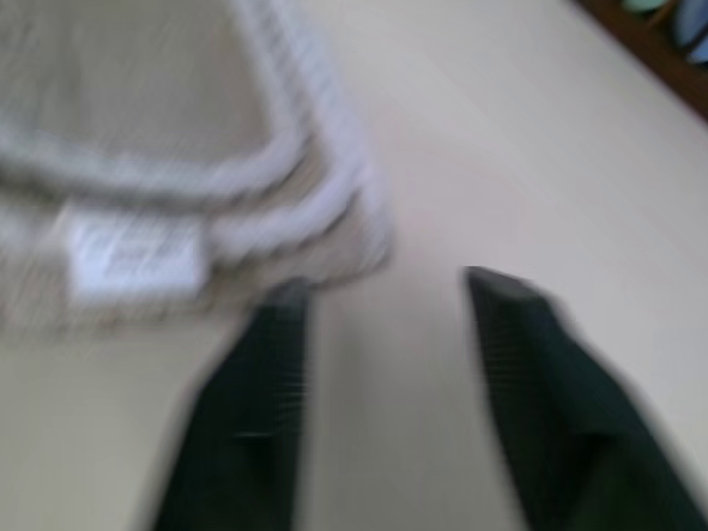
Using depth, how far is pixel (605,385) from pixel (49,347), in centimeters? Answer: 11.7 centimeters
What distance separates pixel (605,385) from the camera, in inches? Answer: 2.7 inches
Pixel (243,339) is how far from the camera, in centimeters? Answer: 7.5 centimeters
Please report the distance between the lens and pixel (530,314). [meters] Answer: 0.075 meters
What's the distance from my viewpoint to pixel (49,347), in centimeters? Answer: 11.1 centimeters
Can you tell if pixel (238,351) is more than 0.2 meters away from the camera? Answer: no
